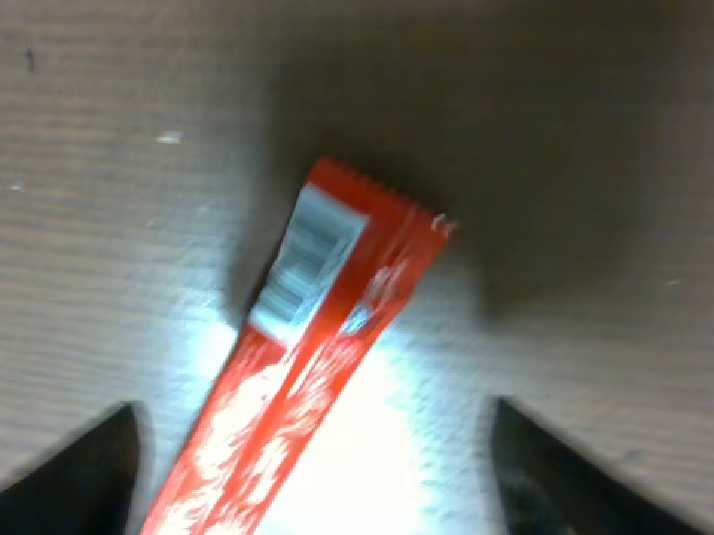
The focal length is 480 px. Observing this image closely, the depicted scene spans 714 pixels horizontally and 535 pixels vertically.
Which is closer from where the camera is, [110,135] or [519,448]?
[519,448]

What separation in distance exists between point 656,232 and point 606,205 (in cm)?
1.2

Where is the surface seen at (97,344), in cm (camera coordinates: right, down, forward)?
(-7.1, 2.1, 12.5)

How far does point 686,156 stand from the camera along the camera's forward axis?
0.107 m

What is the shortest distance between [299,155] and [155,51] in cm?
4.0

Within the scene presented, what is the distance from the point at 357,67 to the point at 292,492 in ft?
0.370

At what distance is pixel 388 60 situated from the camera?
0.104 metres

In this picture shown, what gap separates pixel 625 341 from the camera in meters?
0.119

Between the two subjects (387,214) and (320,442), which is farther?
(320,442)

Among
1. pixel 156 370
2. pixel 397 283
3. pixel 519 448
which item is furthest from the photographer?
pixel 156 370

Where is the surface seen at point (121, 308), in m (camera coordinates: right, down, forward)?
(-0.063, 0.011, 0.122)

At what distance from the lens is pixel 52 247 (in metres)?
0.118

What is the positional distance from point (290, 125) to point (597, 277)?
0.077 m

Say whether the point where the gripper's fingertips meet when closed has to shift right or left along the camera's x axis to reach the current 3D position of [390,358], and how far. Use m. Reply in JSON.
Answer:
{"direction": "right", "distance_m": 0.018}

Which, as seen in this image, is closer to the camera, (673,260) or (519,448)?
(519,448)

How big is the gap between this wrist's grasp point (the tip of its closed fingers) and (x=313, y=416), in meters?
0.016

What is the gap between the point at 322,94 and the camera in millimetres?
106

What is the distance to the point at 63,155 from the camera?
0.367ft

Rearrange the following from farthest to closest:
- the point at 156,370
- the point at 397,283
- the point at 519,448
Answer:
1. the point at 156,370
2. the point at 397,283
3. the point at 519,448

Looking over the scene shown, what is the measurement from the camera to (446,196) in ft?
0.365

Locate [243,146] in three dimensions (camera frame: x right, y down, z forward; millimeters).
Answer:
(-27, -28, 110)

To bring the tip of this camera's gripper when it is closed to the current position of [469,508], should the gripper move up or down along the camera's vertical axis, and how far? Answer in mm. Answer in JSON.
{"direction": "down", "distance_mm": 31}

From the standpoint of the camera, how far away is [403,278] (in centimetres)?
10.1

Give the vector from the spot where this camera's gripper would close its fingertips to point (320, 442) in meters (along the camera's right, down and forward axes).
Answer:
(0.000, 0.013, 0.036)

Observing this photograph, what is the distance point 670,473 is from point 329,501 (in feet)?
0.283

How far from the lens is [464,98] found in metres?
0.106

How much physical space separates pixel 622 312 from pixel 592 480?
6.1 cm
